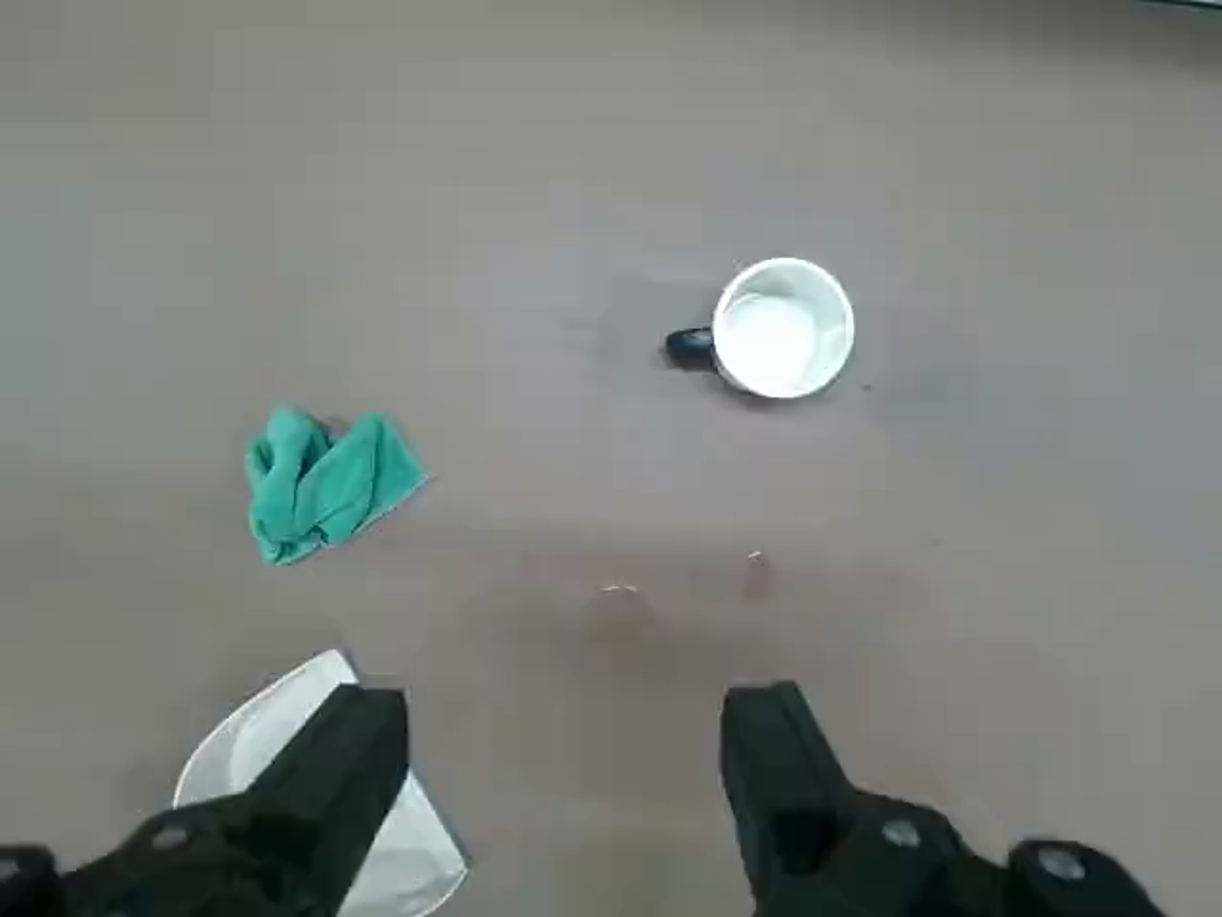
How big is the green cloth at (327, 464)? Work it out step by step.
True span ≈ 12.5 cm
Edge pixels: (251, 515), (389, 423)
Apparent span = √((389 − 251)² + (515 − 423)²) = 166 px
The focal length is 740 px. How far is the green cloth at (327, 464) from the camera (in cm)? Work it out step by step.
Distance from the camera = focal length × true span ÷ apparent span = 740 × 12.5 ÷ 166 = 55.7 cm
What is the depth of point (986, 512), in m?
0.594
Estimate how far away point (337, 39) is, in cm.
57.2
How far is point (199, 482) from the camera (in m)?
0.604
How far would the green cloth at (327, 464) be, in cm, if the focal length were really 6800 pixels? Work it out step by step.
Distance from the camera = focal length × true span ÷ apparent span = 6800 × 12.5 ÷ 166 = 512.0 cm
